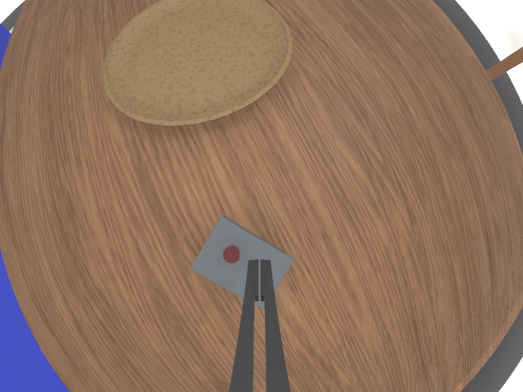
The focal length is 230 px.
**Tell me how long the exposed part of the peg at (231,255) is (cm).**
1.0 cm

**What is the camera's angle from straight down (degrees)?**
8°

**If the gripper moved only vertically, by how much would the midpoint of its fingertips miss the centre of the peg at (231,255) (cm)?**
1.6 cm

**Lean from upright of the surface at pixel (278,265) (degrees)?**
90°

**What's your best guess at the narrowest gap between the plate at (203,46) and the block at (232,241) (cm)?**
8.3 cm

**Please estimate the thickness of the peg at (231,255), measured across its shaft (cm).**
1.1 cm

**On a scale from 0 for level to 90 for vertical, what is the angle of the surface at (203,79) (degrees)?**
0°

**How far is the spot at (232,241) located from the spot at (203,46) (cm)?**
20.9 cm

